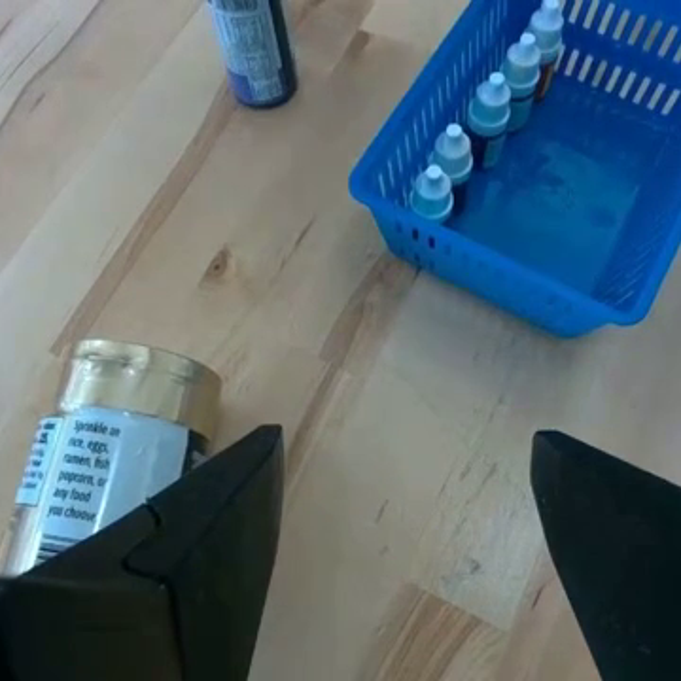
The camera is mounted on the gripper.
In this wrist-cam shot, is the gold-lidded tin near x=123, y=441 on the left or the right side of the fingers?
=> Left.
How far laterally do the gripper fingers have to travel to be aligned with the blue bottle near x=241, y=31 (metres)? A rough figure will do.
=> Left by 0.06 m.
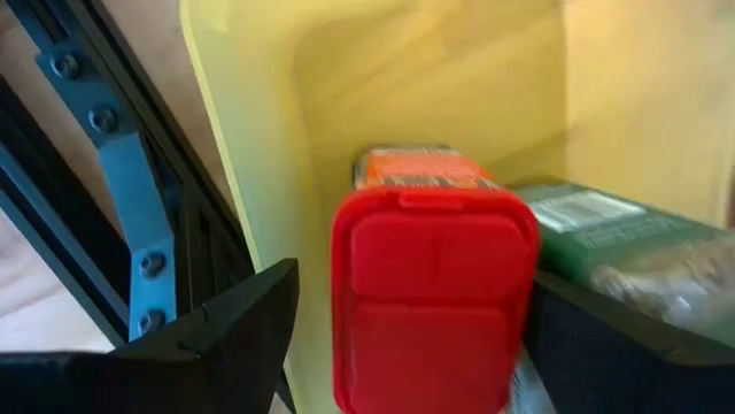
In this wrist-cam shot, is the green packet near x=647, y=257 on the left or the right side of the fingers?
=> Right.
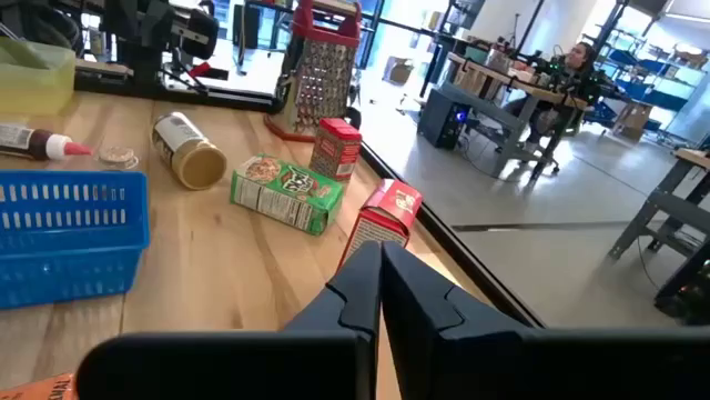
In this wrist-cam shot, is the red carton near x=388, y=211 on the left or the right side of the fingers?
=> Right.
